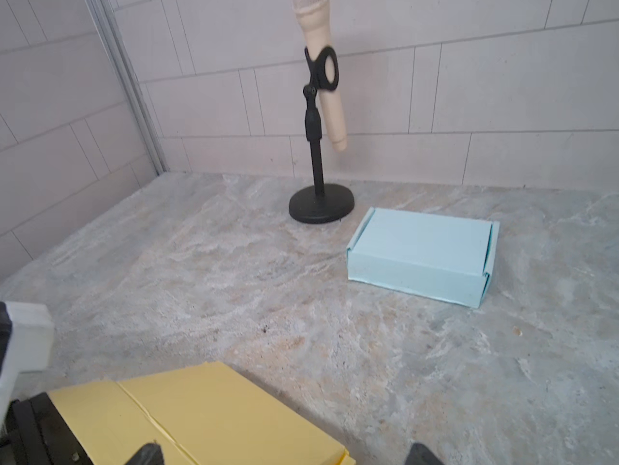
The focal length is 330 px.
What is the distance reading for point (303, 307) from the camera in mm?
400

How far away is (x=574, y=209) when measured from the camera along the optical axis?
508 millimetres

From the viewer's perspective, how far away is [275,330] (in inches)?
14.73

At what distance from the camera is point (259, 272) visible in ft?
1.53

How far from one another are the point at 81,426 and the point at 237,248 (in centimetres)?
36.0

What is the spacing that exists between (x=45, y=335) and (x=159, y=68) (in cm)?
77.1

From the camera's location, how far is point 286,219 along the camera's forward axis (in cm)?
58.1

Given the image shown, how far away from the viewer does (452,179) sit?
63.7cm

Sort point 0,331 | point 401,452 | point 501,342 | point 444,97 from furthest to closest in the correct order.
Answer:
point 444,97 → point 501,342 → point 401,452 → point 0,331

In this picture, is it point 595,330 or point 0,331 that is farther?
point 595,330

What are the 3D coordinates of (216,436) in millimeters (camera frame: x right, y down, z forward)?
(-62, 126, 198)

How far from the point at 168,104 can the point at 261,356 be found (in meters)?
0.70

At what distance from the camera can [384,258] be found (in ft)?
1.31

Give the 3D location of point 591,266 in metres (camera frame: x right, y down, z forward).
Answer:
(0.322, 0.040, 0.410)

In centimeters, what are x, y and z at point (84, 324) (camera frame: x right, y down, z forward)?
(-31.5, 12.0, 41.5)

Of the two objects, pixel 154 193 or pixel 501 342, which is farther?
pixel 154 193

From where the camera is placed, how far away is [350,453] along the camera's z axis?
0.842 feet

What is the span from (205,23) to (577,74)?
62.8 centimetres

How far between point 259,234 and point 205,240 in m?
0.10

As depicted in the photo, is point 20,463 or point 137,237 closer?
point 20,463

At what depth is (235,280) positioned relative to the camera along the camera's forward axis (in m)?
0.46

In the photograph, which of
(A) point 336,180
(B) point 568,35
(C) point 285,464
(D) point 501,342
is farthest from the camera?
(A) point 336,180

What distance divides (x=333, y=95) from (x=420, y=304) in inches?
12.64
